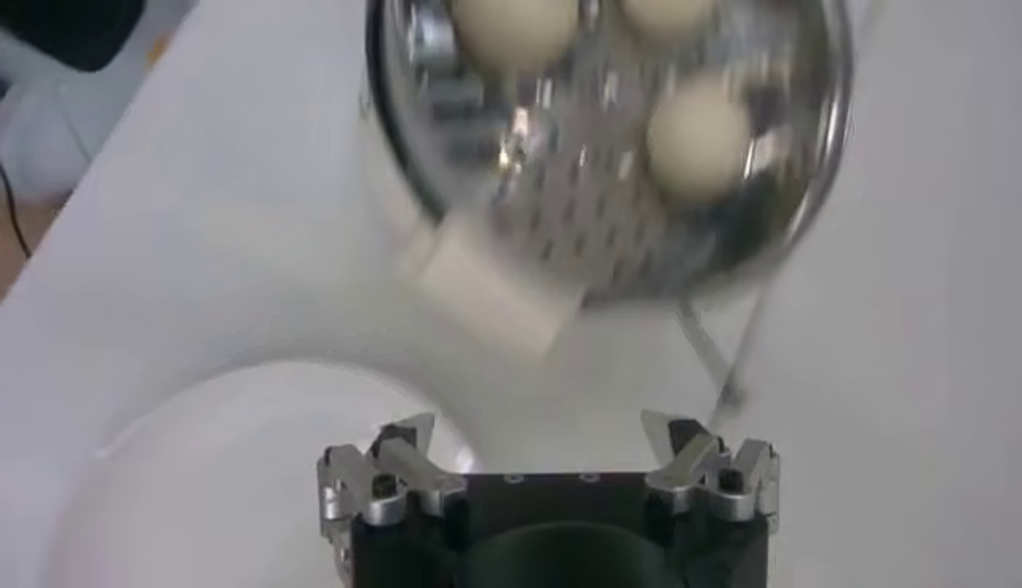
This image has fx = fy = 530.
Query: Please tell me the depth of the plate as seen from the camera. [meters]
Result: 0.381
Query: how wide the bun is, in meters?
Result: 0.070
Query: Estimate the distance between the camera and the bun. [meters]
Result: 0.332
